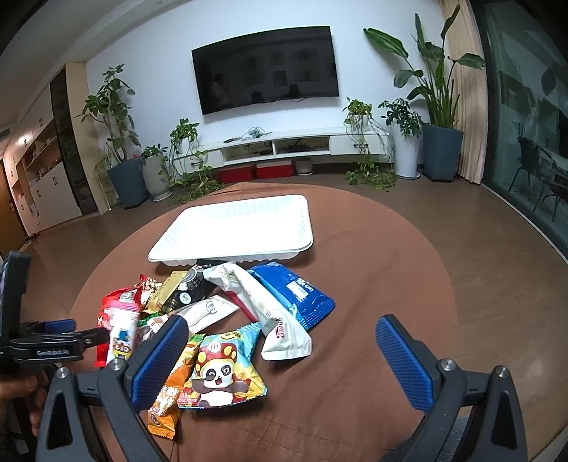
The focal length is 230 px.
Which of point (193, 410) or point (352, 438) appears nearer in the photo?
point (352, 438)

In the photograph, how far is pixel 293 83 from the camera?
185.2cm

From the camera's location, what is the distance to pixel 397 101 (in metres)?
1.706

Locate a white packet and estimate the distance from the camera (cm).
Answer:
[258,305], 22.9 cm

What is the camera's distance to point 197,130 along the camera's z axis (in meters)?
2.115

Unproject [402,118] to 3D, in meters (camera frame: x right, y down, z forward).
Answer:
(1.054, -1.034, 1.666)

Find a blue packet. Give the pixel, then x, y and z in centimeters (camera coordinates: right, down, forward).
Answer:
(291, 294), at (0.9, 7.0, 24.9)

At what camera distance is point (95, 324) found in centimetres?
24.9

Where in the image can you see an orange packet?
(173, 387)

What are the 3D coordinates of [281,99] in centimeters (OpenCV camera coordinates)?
(-1.9, -127.5, 193.6)

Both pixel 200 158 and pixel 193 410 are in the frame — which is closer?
pixel 193 410

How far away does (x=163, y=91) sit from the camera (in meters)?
1.846

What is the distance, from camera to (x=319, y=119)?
2.023 m

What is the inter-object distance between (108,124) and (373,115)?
282.7 cm

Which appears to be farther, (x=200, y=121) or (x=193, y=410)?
(x=200, y=121)

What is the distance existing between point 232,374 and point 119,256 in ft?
1.426

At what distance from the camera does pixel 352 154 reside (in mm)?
1949

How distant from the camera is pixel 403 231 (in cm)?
36.8

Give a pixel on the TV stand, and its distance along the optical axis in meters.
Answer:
(291, 145), 2.103 meters

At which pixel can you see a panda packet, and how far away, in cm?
[221, 372], 16.6 cm

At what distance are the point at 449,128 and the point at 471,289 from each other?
1.530m

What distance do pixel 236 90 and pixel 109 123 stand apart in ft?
4.986
